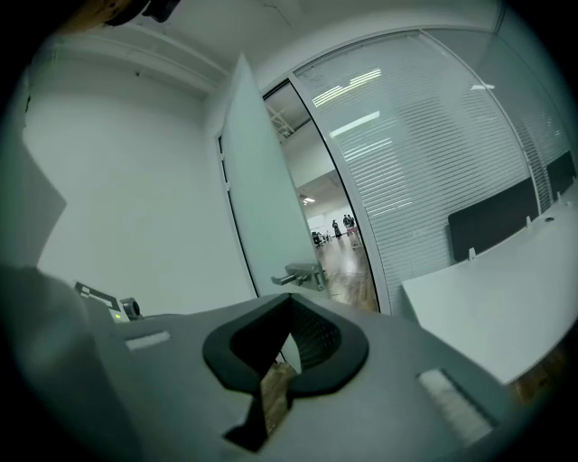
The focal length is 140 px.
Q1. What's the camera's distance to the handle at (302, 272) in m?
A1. 0.394

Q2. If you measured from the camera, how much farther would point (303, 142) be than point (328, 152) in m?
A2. 2.117

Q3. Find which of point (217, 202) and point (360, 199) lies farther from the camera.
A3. point (217, 202)

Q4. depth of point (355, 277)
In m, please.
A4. 2.277

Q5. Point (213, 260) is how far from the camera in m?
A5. 1.003

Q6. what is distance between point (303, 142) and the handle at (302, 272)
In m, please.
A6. 3.213

